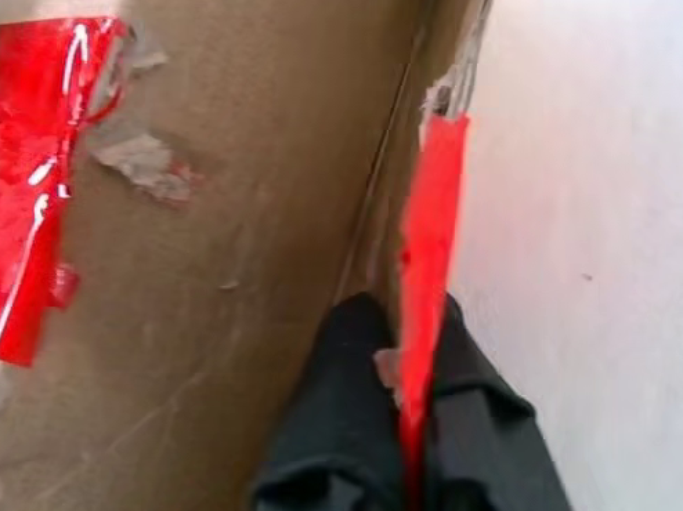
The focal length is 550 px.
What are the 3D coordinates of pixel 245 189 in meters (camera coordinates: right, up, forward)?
(-0.015, 0.010, 0.085)

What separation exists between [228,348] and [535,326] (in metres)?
0.07

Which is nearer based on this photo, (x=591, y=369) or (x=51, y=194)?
(x=51, y=194)

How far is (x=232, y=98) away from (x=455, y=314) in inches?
1.82

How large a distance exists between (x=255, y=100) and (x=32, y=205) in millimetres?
35

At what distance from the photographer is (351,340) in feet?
0.25

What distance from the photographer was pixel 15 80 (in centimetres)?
8.6

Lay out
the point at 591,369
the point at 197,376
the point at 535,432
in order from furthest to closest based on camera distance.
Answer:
the point at 591,369 → the point at 197,376 → the point at 535,432

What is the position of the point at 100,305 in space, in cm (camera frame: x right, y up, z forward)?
(-3.1, -0.6, 7.1)

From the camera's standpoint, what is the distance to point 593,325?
12.2cm

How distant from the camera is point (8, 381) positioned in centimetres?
6.4

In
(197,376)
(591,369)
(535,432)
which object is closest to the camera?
(535,432)

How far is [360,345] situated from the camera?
7.3 centimetres

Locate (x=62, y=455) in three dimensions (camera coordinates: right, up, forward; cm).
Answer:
(-3.6, -2.6, 7.1)

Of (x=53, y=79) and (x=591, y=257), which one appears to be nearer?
(x=53, y=79)

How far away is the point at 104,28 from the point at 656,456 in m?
0.12

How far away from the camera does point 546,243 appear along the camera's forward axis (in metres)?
0.13

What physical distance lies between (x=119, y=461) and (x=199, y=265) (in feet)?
0.10

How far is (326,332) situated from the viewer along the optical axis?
0.268 ft

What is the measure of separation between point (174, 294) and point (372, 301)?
0.103 ft

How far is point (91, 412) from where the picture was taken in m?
0.07

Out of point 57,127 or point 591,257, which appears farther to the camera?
point 591,257

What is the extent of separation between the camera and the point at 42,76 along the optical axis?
0.08 meters
